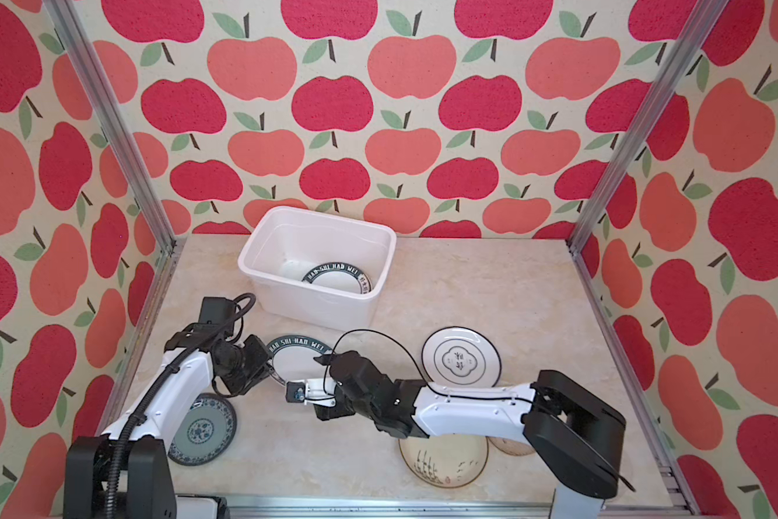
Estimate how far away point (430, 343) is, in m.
1.004
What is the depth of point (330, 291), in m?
0.904
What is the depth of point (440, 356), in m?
0.992
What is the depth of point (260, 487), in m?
0.830
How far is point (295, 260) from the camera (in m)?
1.172
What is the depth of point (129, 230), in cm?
107.5
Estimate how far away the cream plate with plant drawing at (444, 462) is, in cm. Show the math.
Actual size ≈ 16.2 cm
Edges: (402, 462), (485, 462)
Size in the image = 485 − 402 = 83 px
Focal length ≈ 430 px
Distance from the camera = focal length × actual size ÷ size in the image = 430 × 16.2 ÷ 83 = 83.9 cm
